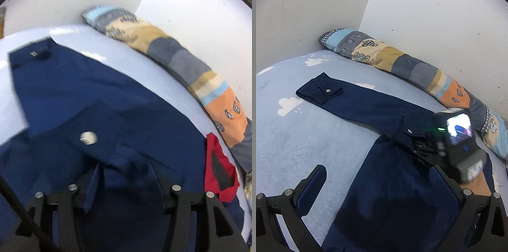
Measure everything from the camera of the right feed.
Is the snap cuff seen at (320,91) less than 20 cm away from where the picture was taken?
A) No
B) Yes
A
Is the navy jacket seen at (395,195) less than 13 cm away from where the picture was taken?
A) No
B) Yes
A
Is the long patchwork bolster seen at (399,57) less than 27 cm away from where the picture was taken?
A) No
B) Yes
A
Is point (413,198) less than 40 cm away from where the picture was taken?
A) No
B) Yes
B
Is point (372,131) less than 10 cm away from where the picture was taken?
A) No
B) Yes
A
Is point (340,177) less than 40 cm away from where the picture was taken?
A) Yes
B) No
A
